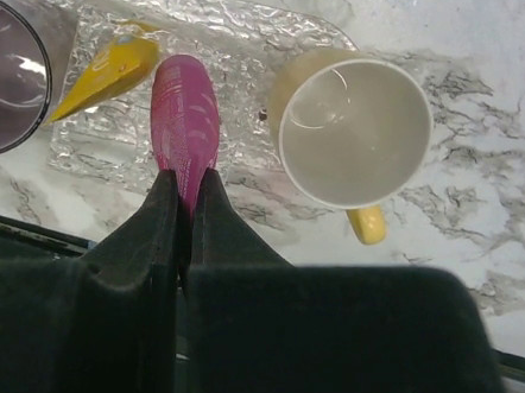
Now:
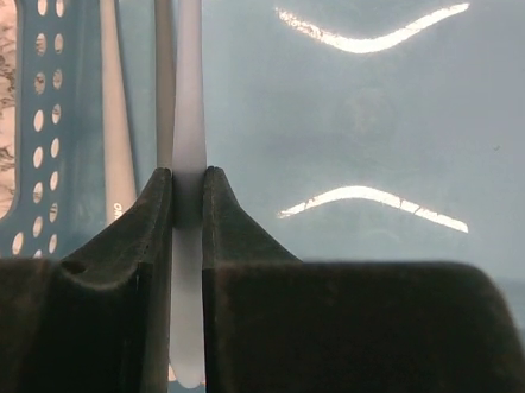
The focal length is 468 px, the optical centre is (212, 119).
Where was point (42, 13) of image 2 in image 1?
out of view
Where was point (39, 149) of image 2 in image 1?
out of view
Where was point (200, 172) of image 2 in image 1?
moved
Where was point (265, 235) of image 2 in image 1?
on the gripper
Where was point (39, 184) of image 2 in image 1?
out of view
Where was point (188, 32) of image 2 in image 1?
out of view
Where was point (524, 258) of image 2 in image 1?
out of view
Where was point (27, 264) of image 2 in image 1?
on the gripper
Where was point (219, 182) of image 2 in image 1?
on the gripper
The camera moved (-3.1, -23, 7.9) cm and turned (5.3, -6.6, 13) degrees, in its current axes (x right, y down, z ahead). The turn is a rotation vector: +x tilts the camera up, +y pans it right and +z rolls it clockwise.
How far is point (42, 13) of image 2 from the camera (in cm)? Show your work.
Match in image 1: out of view, so can't triangulate
Depth by eye ≈ 18.0 cm
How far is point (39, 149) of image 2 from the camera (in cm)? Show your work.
Match in image 1: out of view, so can't triangulate
Depth by eye ≈ 19.1 cm
